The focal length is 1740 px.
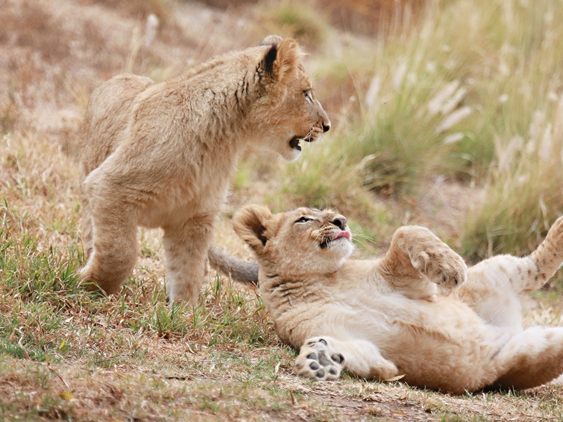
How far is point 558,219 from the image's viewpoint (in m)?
10.3

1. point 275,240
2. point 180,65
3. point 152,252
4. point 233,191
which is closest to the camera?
point 275,240

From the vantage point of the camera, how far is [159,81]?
762 inches

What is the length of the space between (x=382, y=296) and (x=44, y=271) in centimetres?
197

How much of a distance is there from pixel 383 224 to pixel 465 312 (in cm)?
749

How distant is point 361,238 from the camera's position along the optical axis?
50.2 feet

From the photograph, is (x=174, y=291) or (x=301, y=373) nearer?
(x=301, y=373)

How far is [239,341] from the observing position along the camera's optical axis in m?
9.54

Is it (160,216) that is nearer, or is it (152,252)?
(160,216)

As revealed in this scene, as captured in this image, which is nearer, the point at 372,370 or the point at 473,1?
the point at 372,370

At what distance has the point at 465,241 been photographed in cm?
1665

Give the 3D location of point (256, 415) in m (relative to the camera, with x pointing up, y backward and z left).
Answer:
(-0.82, -6.96, 0.10)

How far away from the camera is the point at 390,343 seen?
8.89 metres

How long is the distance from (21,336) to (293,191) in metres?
8.56

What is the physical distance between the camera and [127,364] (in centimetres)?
824

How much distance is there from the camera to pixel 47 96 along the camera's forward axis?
19910mm

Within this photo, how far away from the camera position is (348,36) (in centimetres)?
3165

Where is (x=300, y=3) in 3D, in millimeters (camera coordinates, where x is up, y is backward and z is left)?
(3604, -30277, -324)

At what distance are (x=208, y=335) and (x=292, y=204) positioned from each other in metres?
7.00

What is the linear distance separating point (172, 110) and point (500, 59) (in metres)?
10.3

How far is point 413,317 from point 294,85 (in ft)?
7.15

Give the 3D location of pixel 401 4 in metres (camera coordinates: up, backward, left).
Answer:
(3.90, -32.88, -2.27)

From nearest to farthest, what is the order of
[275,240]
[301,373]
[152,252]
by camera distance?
[301,373], [275,240], [152,252]
